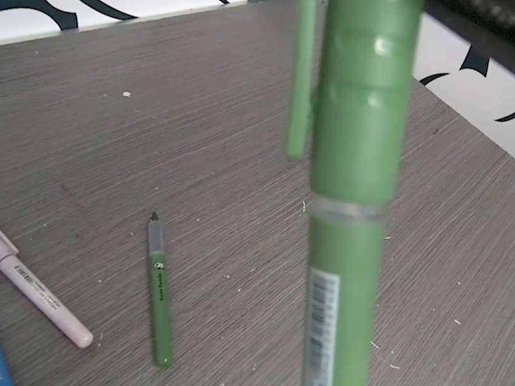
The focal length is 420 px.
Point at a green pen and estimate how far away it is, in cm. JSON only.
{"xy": [158, 269], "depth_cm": 31.6}
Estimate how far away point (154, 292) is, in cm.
30.5
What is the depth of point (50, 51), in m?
0.436
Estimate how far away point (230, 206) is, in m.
0.384
